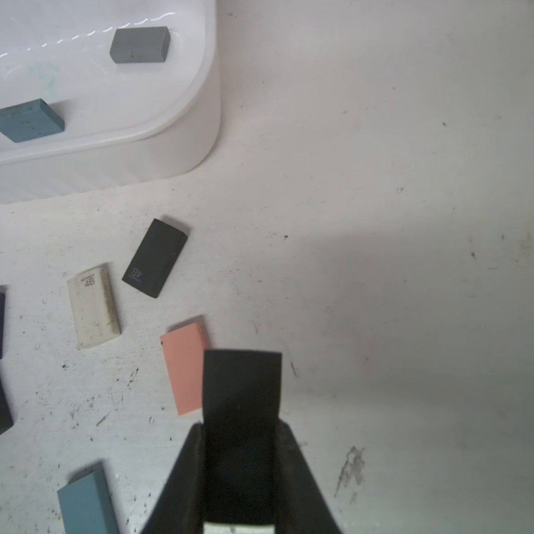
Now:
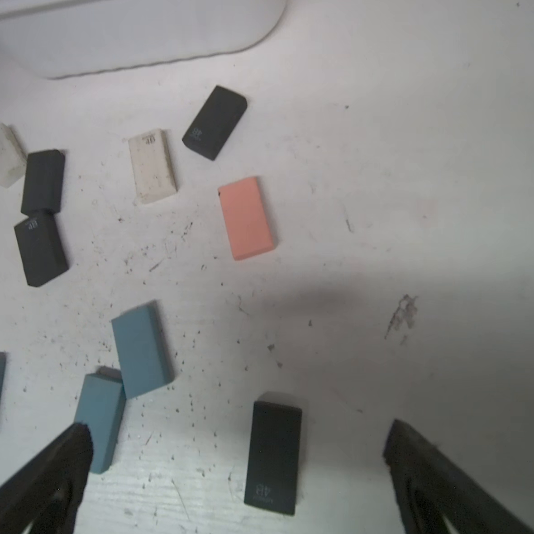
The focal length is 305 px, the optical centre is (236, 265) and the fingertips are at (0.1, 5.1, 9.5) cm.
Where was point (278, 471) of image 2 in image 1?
out of view
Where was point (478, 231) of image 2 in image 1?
[418, 373]
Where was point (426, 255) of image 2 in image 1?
[370, 401]
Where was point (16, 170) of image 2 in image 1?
out of view
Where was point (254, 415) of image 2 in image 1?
out of view
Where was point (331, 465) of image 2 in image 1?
out of view
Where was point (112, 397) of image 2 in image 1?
out of view
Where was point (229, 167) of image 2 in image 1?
[172, 305]
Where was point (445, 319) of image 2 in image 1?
[392, 475]
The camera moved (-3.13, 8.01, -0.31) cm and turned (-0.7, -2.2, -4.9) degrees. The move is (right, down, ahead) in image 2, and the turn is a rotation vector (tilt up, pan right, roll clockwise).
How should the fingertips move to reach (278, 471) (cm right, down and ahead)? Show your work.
In image 1: out of view, so can't triangulate
Depth: about 15.0 cm
Right of the camera: about 2.1 cm
Down from the camera: about 9.5 cm
Offset = (right, down, depth) - fingertips = (2.1, 9.5, 15.0) - (0.1, 5.1, 9.5) = (2.0, 4.4, 5.5) cm
Between the fingers? no
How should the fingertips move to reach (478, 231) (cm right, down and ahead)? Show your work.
In image 1: (418, 373)
Lens distortion: small
Without the rotation = (418, 373) rotated by (0.7, 2.2, 4.9) degrees = (423, 387)
Shift in y = 387 - 231 = 156 px
Pixels from centre = 387 - 265 = 122 px
Depth = (focal length * move down - pixels from centre * move ahead) / shift = (305 * 8.01 - 122 * (-0.31)) / 156 = (2443.05 - (-37.82)) / 156 = 2480.87 / 156 = 15.9 cm
Right of the camera = (x - centre x) * depth / focal length = (478 - 236) * 15.9 / 305 = 12.6 cm
Down from the camera = (y - centre y) * depth / focal length = (231 - 265) * 15.9 / 305 = -1.8 cm
Offset = (right, down, depth) - fingertips = (12.6, -1.8, 15.9) - (0.1, 5.1, 9.5) = (12.5, -6.9, 6.4) cm
Between the fingers? no
